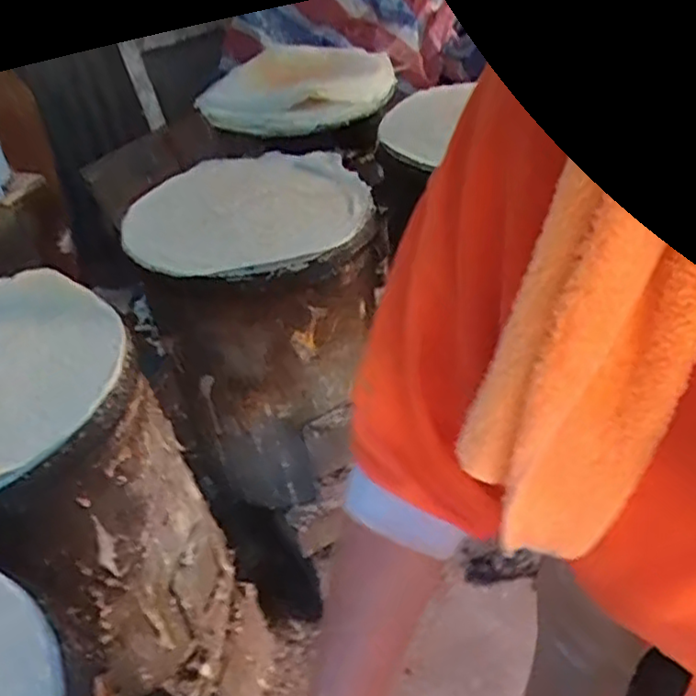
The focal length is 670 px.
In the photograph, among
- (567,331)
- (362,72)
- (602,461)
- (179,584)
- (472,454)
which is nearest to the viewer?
(567,331)

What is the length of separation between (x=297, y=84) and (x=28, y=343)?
0.70m

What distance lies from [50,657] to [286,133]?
2.914 ft

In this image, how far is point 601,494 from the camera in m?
0.28

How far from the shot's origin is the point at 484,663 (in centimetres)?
127.0

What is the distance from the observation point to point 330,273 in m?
0.92

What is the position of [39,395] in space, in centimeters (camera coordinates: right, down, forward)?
(-36.0, 5.5, 78.7)

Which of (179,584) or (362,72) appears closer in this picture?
(179,584)

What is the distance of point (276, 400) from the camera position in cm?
103.0

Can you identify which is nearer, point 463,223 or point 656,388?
point 656,388

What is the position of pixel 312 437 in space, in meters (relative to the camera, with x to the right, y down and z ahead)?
(-0.057, 0.145, 1.093)

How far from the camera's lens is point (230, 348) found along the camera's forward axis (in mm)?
956

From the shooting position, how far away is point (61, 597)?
78.6 cm

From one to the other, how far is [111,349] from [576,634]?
1.980 feet

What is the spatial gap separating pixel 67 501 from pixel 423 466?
0.50 metres

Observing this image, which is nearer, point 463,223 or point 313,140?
point 463,223

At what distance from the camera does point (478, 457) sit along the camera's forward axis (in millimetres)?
288

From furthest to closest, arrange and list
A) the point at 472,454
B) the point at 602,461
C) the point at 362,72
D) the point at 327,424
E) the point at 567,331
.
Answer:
the point at 362,72 > the point at 327,424 > the point at 472,454 > the point at 602,461 > the point at 567,331

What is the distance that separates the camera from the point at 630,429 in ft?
0.80

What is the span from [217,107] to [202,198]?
0.34m

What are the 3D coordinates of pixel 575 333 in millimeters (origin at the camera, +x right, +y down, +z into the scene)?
(76, -5, 226)

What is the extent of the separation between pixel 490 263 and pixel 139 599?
2.572ft

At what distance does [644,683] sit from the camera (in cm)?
43.5
